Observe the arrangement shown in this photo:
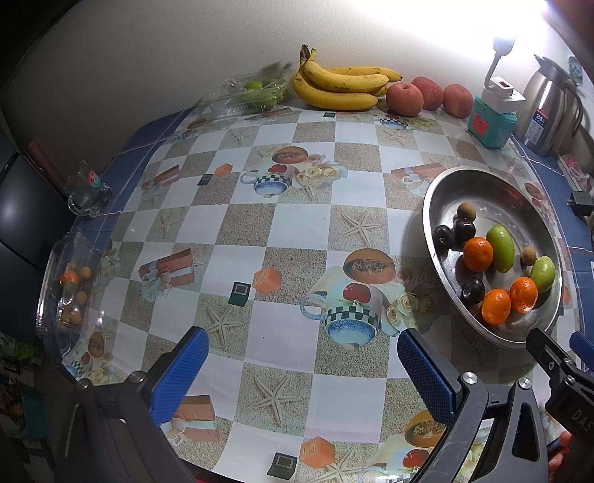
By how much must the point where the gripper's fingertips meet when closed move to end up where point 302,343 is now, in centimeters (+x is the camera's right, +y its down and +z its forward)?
(0.2, 4.0, 7.0)

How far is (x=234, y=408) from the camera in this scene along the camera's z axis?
0.18 m

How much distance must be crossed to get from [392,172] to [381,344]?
0.728 ft

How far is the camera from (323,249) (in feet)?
0.79

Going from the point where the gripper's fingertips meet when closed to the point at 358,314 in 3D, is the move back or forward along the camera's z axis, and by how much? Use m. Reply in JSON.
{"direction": "forward", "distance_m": 0.074}

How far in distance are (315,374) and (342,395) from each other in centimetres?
3.2

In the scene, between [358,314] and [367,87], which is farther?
[367,87]

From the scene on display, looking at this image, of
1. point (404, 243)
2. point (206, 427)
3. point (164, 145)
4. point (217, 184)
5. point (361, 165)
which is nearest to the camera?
point (206, 427)

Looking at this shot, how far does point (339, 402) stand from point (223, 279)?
0.17m

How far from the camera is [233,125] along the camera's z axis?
1.243 ft

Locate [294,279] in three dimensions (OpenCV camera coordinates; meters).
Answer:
(-0.006, 0.019, 0.229)

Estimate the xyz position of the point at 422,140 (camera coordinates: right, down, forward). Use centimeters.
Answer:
(20.1, -19.9, 30.0)

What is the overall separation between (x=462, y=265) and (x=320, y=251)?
0.16 meters

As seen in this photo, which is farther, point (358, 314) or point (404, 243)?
point (404, 243)

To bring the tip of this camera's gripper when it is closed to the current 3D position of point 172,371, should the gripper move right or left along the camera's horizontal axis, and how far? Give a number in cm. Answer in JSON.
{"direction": "left", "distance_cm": 4.9}

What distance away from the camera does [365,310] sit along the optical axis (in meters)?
0.20

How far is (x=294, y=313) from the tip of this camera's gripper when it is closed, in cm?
8.4

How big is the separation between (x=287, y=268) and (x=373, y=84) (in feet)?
1.21

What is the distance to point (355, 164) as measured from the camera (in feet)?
0.95

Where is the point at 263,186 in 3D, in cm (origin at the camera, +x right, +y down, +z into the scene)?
(-5.0, -10.1, 29.3)

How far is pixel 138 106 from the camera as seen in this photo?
0.46m

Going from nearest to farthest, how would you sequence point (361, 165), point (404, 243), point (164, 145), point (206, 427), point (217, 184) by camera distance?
point (206, 427)
point (404, 243)
point (361, 165)
point (217, 184)
point (164, 145)

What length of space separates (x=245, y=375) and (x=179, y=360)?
13.5 cm

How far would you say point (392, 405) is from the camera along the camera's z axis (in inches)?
6.41

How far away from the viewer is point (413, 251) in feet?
0.74

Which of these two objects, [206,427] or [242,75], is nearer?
[206,427]

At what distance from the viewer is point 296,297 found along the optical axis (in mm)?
220
